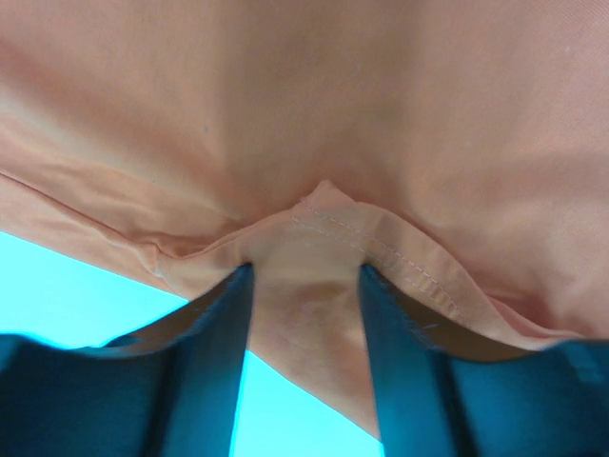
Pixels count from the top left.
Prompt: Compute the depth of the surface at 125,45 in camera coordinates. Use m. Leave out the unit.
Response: 0.117

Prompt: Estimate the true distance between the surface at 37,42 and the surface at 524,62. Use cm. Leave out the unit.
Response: 15.2

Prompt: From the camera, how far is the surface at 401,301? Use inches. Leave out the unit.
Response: 4.1

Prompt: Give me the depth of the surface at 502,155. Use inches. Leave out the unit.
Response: 4.8

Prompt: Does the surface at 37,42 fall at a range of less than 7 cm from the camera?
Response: No.

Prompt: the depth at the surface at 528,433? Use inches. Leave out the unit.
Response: 1.6

